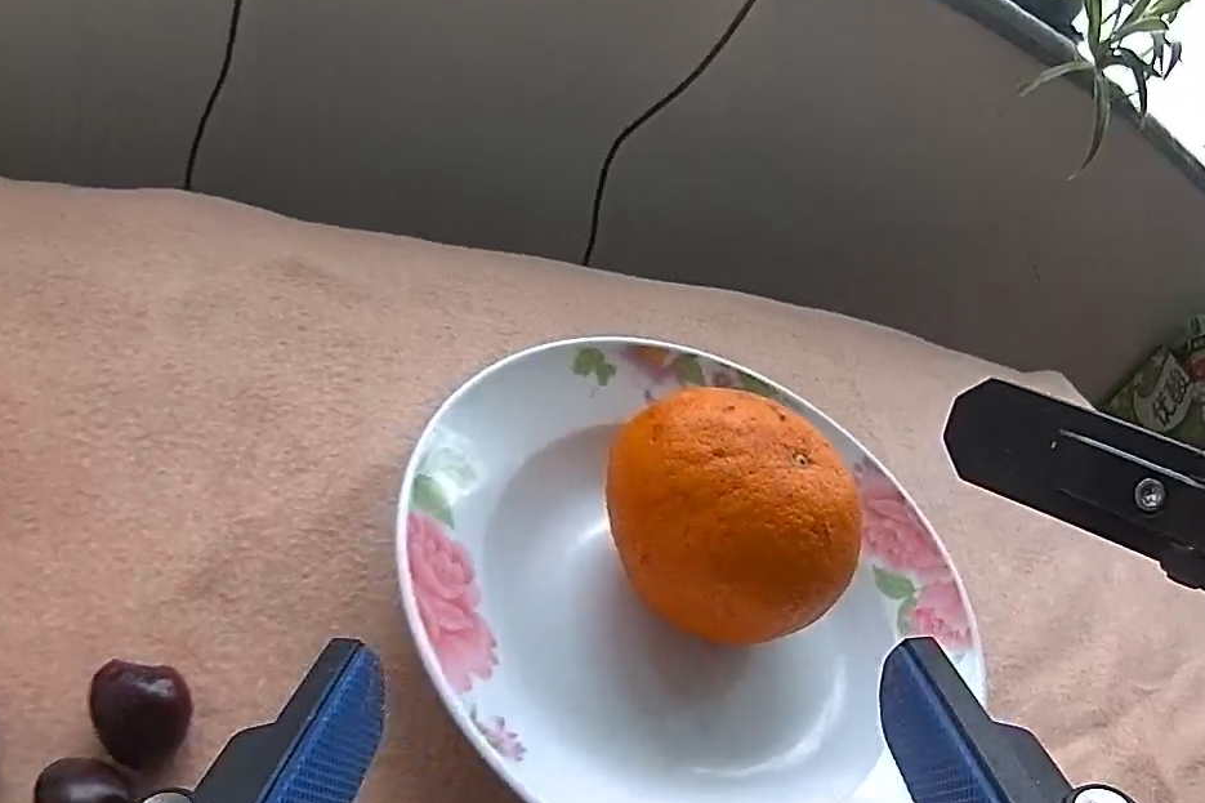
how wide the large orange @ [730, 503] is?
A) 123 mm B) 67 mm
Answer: B
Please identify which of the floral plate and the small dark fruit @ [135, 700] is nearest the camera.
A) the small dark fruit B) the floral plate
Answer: A
